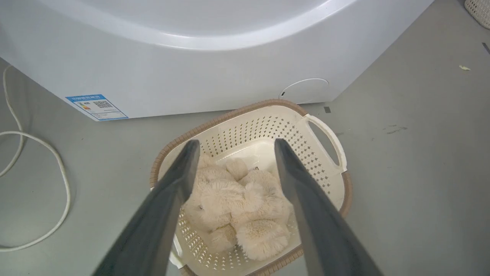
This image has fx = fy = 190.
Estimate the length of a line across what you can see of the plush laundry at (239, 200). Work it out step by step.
Real size ≈ 14.9 cm
Edge pixels: (232, 247), (246, 165)
Size in the image = √((246 - 232)² + (247 - 165)²) = 83 px
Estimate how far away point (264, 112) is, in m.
0.369
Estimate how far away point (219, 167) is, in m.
0.373
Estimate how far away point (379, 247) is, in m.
0.413
